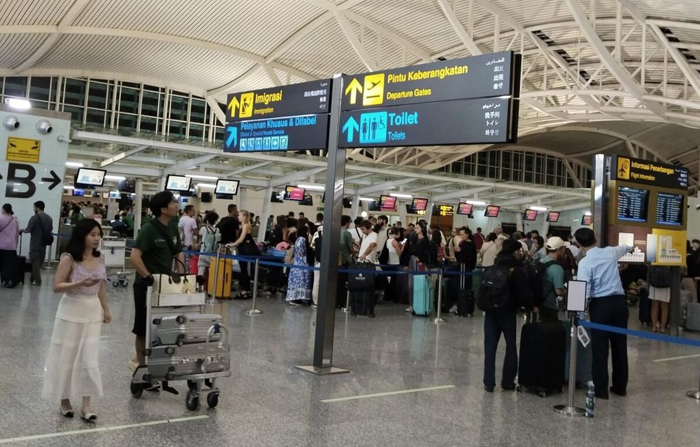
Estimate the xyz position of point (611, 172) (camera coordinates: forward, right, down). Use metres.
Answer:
(8.73, 3.67, -0.71)

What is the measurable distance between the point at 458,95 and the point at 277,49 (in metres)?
21.1

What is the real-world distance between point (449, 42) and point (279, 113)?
63.0 ft

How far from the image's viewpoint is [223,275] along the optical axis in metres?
11.9

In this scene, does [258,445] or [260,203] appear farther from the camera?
[260,203]

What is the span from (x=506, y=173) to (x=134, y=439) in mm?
46465

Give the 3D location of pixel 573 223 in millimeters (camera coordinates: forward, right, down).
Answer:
(37062, 13293, 20)

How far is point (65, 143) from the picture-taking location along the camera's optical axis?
14.4 metres

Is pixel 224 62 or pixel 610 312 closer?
pixel 610 312

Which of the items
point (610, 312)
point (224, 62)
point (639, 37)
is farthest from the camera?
point (224, 62)

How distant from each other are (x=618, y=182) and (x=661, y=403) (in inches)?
148

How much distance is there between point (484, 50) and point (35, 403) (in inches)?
875

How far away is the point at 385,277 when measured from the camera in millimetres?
13508

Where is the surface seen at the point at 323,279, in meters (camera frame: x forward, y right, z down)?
(6.65, -0.28, 0.60)

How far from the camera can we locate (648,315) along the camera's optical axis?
486 inches

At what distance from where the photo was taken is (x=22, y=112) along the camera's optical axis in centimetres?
1391

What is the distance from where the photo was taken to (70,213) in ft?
70.4

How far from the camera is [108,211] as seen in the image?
22.6m

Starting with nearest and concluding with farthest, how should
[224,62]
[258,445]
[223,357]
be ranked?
[258,445] → [223,357] → [224,62]

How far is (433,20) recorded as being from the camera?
22.9m

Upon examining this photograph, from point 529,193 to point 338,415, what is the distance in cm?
3000

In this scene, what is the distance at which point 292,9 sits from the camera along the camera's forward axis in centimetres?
2233

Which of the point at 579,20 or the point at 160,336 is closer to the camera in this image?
the point at 160,336
